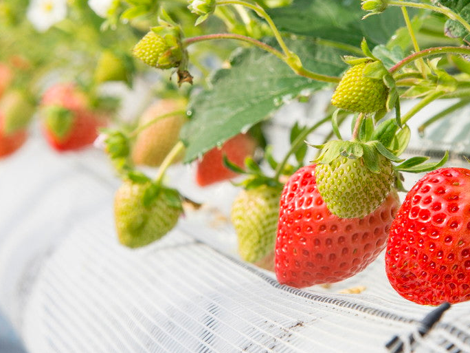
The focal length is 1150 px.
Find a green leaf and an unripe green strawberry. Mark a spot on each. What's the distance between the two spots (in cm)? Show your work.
Green leaf: at (256, 89), depth ≈ 36.6 cm
Unripe green strawberry: at (257, 223), depth ≈ 37.4 cm
Gap in the image plane ≈ 4.3 cm
Depth gap = 37.4 - 36.6 = 0.8 cm
Straight-line distance = √(gap in the image plane² + depth gap²) = √(4.3² + 0.8²) = 4.4 cm
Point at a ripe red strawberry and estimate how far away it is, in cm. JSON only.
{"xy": [455, 241], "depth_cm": 29.8}
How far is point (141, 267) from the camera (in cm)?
41.8
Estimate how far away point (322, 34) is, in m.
0.376
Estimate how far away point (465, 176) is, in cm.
30.2
